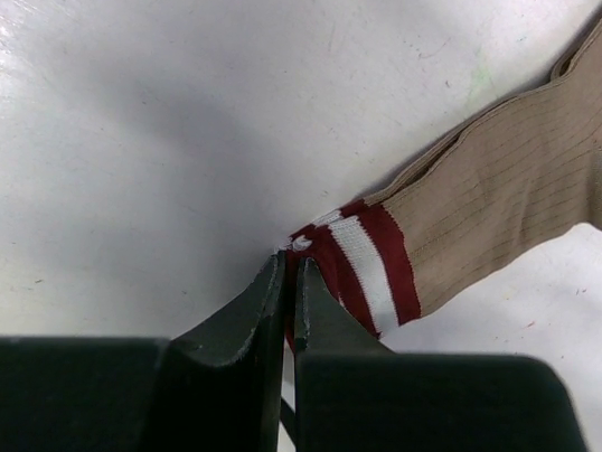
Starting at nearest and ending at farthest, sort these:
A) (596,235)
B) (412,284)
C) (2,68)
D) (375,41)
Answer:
(2,68) → (375,41) → (412,284) → (596,235)

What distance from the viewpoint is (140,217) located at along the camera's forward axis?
129 mm

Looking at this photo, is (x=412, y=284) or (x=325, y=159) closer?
(x=325, y=159)

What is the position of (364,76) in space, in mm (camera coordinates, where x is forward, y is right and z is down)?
(132, 19, -46)

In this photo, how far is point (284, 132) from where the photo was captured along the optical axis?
5.20 inches

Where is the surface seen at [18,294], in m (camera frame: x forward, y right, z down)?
(0.127, -0.081, 0.020)

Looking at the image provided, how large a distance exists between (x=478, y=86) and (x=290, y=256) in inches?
3.50

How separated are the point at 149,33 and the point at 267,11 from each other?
30 millimetres

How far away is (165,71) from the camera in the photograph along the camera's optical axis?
110 millimetres

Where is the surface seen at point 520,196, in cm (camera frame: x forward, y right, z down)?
(18.6, 9.5, -1.3)

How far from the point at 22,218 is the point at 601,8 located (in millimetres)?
202

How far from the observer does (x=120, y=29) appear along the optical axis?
10.2 centimetres

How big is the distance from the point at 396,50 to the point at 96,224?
0.335 ft

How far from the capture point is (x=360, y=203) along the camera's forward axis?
15.7 cm

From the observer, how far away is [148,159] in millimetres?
121

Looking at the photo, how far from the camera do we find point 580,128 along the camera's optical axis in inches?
6.98

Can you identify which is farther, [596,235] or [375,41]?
[596,235]

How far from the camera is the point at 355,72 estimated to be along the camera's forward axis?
0.427 feet

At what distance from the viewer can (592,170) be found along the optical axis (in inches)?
7.58

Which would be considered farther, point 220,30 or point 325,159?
point 325,159

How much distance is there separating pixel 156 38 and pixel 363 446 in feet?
0.343

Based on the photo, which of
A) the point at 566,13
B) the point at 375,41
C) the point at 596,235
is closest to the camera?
the point at 375,41

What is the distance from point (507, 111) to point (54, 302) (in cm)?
16.6
